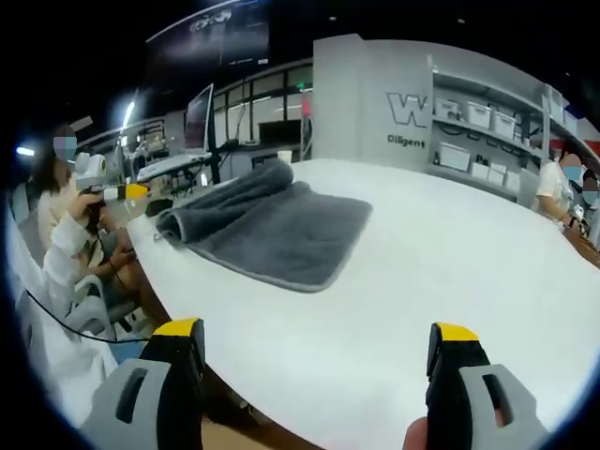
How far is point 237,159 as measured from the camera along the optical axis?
2.218 metres

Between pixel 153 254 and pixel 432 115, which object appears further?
pixel 432 115

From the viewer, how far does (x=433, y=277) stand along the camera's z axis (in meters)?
0.240

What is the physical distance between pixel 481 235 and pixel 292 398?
49.3 centimetres

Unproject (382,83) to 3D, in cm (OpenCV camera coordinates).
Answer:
(97.9, -207.6, 203.3)

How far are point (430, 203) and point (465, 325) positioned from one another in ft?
1.468

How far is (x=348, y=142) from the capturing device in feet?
8.520

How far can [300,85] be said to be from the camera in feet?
9.574

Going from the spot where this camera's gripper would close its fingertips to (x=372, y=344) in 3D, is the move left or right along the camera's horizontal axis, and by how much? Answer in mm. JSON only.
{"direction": "right", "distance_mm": 47}

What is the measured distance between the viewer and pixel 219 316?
18.8cm

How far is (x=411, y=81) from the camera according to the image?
1817 mm

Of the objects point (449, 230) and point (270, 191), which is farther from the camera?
point (270, 191)

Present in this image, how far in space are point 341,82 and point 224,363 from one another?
3.108 metres

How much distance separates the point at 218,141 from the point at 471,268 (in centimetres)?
584.3

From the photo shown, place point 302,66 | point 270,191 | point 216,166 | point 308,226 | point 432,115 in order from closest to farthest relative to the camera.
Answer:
point 308,226 → point 270,191 → point 216,166 → point 432,115 → point 302,66

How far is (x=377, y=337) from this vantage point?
0.168 metres

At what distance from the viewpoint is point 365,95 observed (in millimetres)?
2221

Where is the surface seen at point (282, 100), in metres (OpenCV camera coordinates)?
(-0.562, -2.616, 3.234)

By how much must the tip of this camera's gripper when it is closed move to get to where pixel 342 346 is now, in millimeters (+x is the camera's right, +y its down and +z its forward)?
(18, 50, 34)

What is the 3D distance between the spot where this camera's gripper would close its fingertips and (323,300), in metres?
0.090

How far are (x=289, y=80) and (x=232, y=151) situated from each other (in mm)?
2082

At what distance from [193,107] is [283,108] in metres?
3.368

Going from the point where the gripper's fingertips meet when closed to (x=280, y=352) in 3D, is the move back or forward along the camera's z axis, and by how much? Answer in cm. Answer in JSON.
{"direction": "forward", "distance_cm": 2.9}

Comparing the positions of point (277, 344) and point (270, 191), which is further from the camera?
point (270, 191)

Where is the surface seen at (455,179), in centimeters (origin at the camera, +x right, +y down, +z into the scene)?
(186.2, -70.3, 200.4)

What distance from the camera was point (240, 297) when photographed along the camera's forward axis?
21.6 centimetres

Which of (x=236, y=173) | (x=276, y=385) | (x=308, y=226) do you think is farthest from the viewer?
(x=236, y=173)
